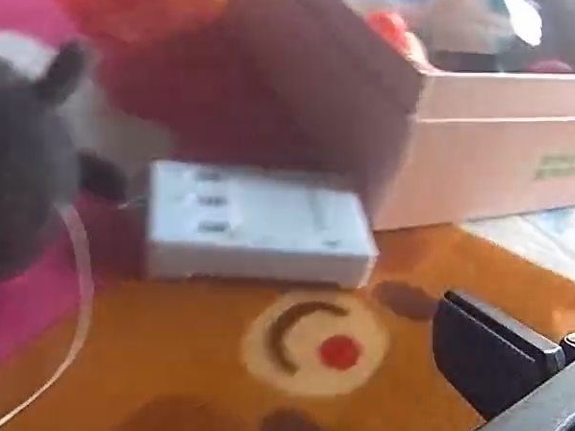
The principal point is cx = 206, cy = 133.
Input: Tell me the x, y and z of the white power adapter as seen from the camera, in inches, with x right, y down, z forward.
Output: (0.7, 1.5, 9.3)
